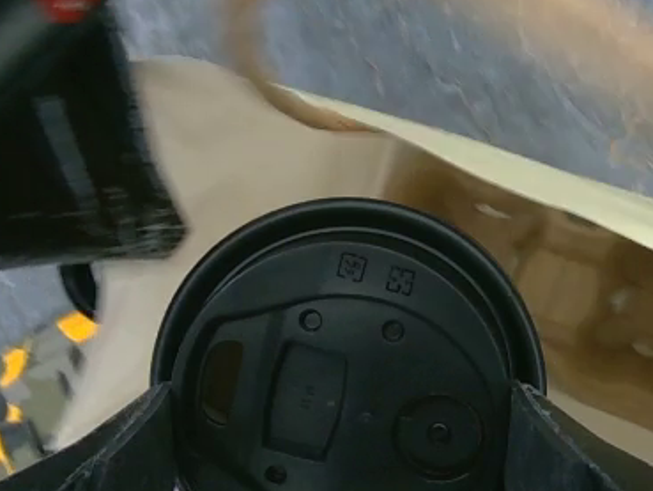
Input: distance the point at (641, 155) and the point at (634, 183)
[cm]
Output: 1.5 centimetres.
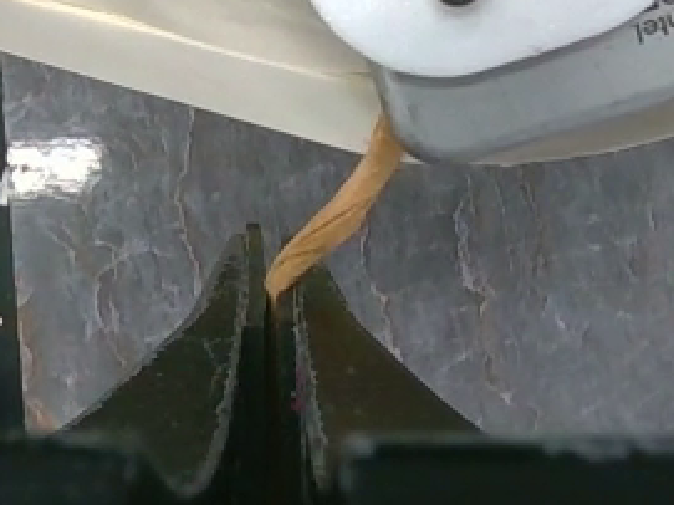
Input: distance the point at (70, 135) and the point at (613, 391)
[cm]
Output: 24.8 centimetres.
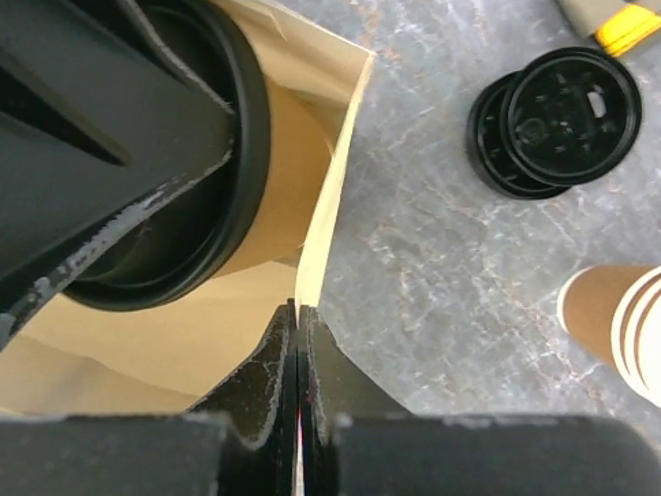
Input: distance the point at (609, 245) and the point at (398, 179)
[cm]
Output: 17.3 centimetres.
